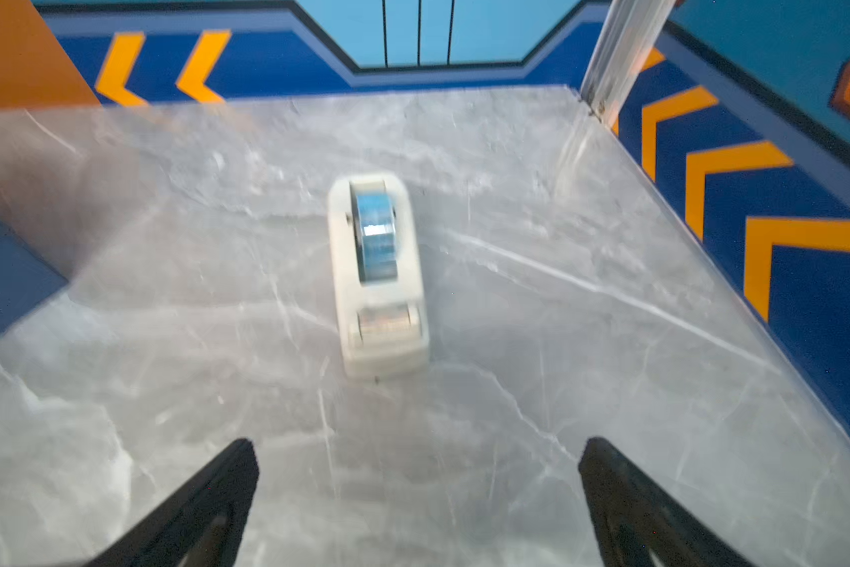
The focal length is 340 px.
gripper axis vs the white tape dispenser at (376, 277): inside 10 millimetres?
no
From the fingertips, how far forward (along the gripper axis) is the white tape dispenser at (376, 277) in mm? No need to be exact. Spell it out.
one hundred eleven millimetres
